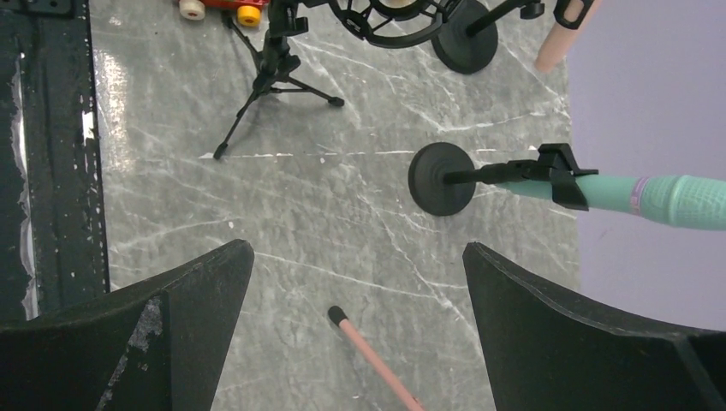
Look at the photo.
What's the distance from my viewpoint to point <88, 296>? Roughly 408mm from the viewpoint.
Is the separation between point <597, 388> and the camera under 100mm? Yes or no? yes
Which is at a greater distance from the camera, point <479, 19> or point <77, 37>? Point <479, 19> sits farther back.
Estimate the true distance between point <479, 19> and point <43, 199>. Somewhere around 585mm.
Distance of point <711, 291> from the lens? I'd estimate 480mm.
What is the distance between the camera and point <49, 152>? It's roughly 398mm from the lens.
